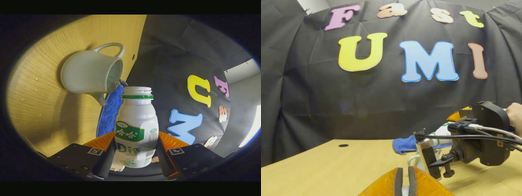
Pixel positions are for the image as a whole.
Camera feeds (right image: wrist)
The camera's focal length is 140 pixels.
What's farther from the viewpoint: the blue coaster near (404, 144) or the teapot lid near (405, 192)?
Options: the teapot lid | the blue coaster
the blue coaster
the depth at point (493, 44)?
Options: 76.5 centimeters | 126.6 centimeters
76.5 centimeters
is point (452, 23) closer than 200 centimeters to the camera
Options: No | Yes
Yes
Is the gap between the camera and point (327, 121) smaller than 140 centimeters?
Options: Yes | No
Yes
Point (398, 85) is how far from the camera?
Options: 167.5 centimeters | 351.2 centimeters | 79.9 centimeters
79.9 centimeters
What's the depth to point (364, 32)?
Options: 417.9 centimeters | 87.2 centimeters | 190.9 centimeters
87.2 centimeters
